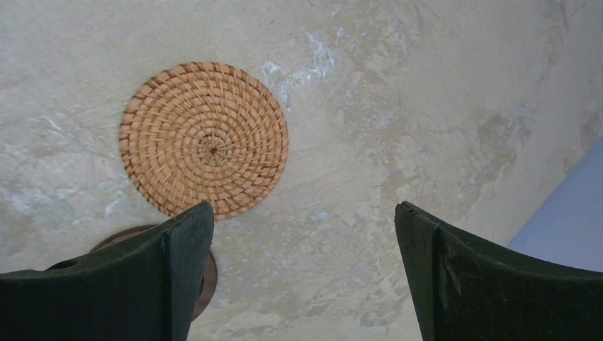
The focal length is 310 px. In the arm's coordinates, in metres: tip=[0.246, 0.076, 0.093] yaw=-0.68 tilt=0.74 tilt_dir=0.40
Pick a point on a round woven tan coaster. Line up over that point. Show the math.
Round woven tan coaster: pixel (204, 141)
Where the gripper would land: (259, 170)
Gap right in the image ≈ -0.037 m
Gap up in the image ≈ 0.023 m
Image right, in the arm's axes = (cos(yaw), sin(yaw)) = (cos(-0.68), sin(-0.68)) = (0.778, -0.629)
Image up, in the arm's axes = (-sin(yaw), cos(yaw)) = (0.629, 0.778)
Move = gap right × image right + gap up × image up = -0.037 × (0.778, -0.629) + 0.023 × (0.629, 0.778) = (-0.014, 0.041) m
New position = tip + move = (0.246, 0.076) + (-0.014, 0.041) = (0.232, 0.117) m
Length of the move = √((-0.014)² + 0.041²) = 0.043 m
Lined up already (within 0.02 m)? 0.043 ≥ 0.02, so no
